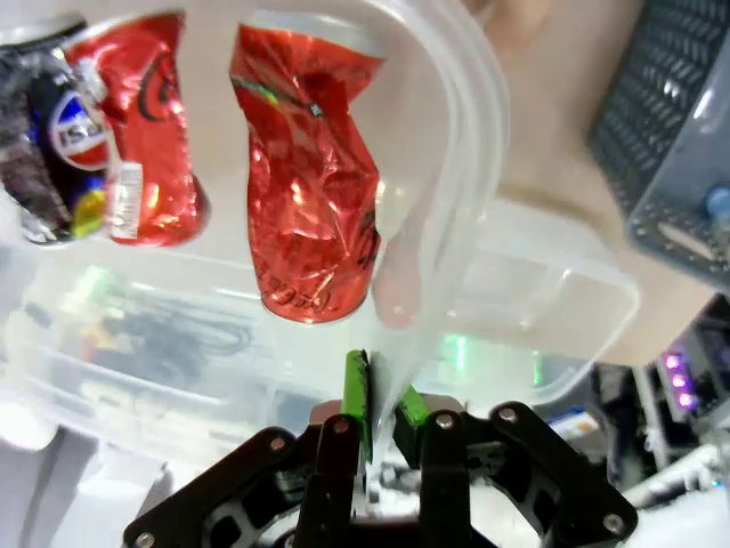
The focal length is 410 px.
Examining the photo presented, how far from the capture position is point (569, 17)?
0.811 ft

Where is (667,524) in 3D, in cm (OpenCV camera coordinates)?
(110.3, 88.4, 102.7)

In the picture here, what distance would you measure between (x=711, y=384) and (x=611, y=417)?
1.082m

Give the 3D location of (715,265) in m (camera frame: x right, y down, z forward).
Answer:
(0.303, -0.015, 0.267)

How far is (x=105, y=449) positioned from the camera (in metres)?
0.930

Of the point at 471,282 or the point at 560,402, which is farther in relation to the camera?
the point at 560,402

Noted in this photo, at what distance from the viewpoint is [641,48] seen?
0.761 feet

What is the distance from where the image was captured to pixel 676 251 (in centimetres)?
25.4

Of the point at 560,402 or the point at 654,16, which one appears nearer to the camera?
the point at 654,16

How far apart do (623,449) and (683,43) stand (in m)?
2.217

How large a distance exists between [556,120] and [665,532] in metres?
1.569

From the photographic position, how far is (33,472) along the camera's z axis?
1878 millimetres

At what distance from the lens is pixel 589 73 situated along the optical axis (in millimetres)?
276

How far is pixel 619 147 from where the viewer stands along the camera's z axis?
0.258m

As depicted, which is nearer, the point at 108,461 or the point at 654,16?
the point at 654,16

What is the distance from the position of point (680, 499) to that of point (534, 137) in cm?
154.6

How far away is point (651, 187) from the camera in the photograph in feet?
0.684

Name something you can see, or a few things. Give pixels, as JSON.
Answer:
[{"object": "dark can", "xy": [50, 148]}]
